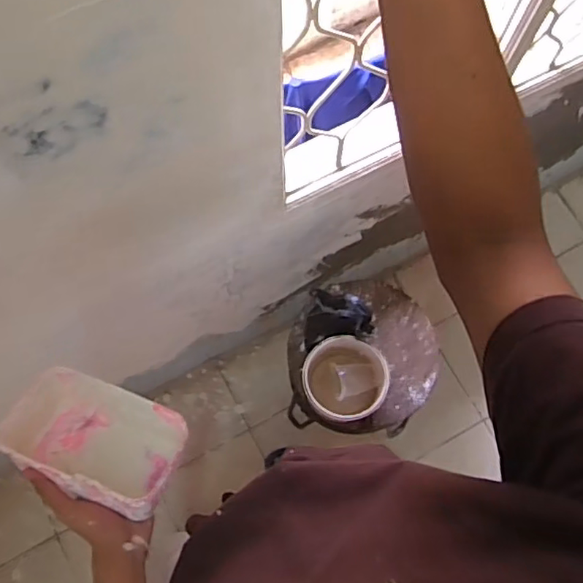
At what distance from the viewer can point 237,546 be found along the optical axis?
520 mm

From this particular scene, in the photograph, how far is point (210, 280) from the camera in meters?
1.073

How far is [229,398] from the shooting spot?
5.266ft

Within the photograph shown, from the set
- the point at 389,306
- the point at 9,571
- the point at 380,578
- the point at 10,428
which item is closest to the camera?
the point at 380,578

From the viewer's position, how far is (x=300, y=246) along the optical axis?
1.203 meters

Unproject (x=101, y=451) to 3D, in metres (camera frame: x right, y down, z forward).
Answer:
(-0.227, 0.192, 0.674)

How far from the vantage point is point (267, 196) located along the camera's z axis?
34.73 inches

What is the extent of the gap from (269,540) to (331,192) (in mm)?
651

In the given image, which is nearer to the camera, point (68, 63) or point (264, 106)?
point (68, 63)

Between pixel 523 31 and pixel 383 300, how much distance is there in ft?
1.889

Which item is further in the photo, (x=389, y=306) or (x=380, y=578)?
(x=389, y=306)

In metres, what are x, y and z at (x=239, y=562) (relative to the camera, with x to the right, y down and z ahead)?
(-0.046, 0.240, 0.500)

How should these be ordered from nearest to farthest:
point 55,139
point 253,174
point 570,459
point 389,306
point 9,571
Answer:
point 570,459, point 55,139, point 253,174, point 389,306, point 9,571

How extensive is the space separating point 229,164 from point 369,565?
533mm

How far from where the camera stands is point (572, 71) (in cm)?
106.8

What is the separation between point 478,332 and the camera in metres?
0.370

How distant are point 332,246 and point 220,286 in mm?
304

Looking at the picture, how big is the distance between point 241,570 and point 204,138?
18.08 inches

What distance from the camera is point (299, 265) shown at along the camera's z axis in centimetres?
129.6

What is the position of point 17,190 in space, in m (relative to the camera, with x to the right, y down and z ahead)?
(-0.285, -0.105, 0.588)

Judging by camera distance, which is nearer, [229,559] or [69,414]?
[229,559]

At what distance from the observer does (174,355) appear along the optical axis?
52.96 inches

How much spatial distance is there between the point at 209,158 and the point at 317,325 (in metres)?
0.653
